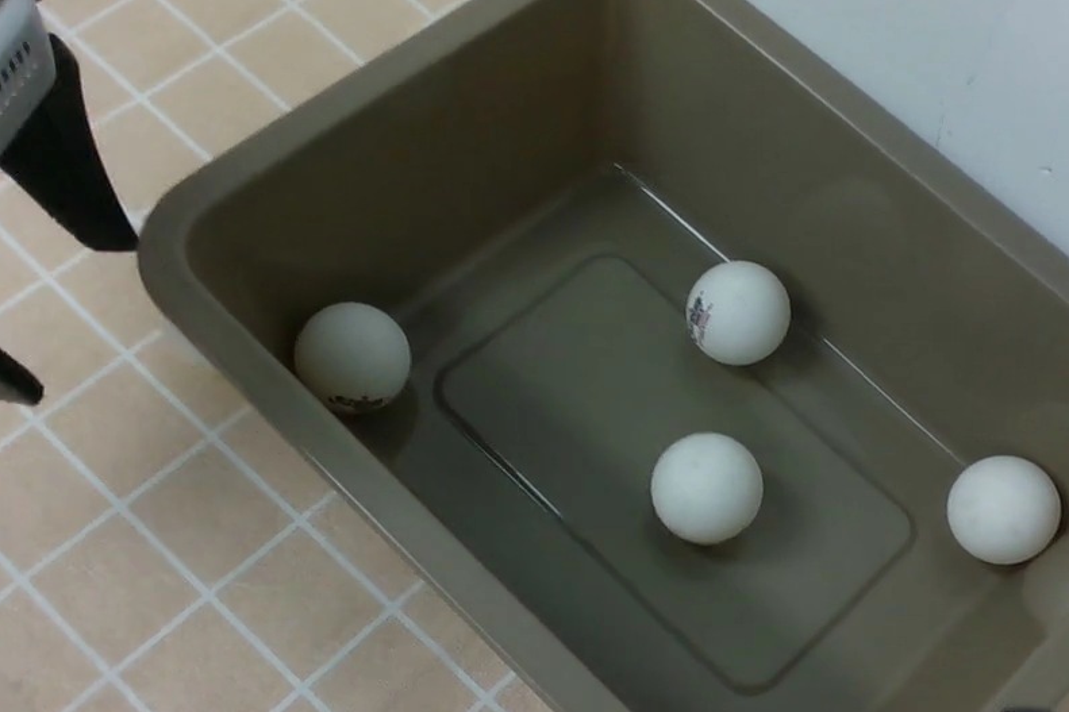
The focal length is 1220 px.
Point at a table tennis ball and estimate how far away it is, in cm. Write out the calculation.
Pixel: (707, 481)
Edge pixels: (657, 512), (755, 463)
Apparent span = sqrt((755 - 657)**2 + (512 - 463)**2) = 110 px
Physical span ~ 4.0 cm
Distance = focal length * physical span / apparent span = 1220 * 4.0 / 110 = 44.4 cm
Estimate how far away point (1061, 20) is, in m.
0.368
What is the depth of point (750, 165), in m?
0.473
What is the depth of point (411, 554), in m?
0.346
